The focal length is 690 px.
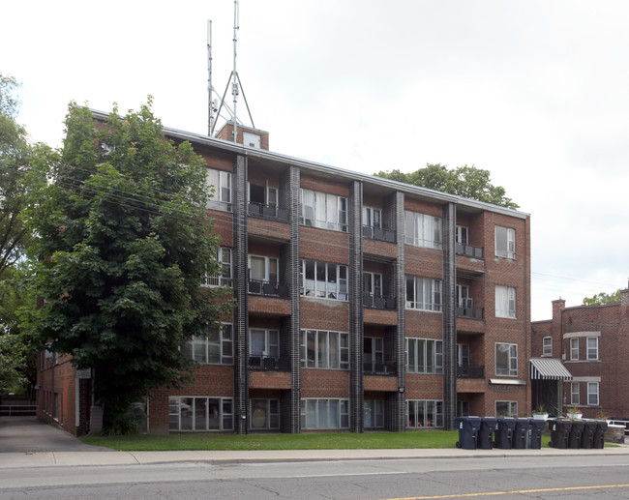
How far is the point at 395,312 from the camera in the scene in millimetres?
33656

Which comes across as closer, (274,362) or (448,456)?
(448,456)

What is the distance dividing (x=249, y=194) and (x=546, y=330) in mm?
28180

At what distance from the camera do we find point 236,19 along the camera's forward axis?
32125 millimetres

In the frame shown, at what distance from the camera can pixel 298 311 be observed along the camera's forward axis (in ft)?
99.4

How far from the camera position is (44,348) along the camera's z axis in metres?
22.5

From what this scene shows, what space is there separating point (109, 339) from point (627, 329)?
115 ft

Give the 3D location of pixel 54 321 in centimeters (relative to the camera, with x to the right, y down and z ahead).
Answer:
(-791, 218, 2100)

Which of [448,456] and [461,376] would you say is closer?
[448,456]

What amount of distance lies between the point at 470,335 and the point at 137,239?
878 inches

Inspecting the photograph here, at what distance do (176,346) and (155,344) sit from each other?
1.28 m

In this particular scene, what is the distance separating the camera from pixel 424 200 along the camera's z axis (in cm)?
3612

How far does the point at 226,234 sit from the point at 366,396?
36.4ft

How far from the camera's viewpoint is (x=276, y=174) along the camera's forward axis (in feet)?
104

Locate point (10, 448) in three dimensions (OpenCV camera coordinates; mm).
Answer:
(-9145, 5961, 20734)

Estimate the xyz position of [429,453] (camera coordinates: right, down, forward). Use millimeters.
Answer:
(3783, 6704, 22766)

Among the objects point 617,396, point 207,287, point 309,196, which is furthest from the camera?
point 617,396

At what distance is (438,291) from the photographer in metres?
36.0

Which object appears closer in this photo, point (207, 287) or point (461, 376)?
point (207, 287)

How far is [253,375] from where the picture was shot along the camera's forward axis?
28.8 meters

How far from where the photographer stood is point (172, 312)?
71.5ft

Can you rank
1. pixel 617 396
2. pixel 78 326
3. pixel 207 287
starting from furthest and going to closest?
pixel 617 396 → pixel 207 287 → pixel 78 326

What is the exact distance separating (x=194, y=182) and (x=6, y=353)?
1046cm
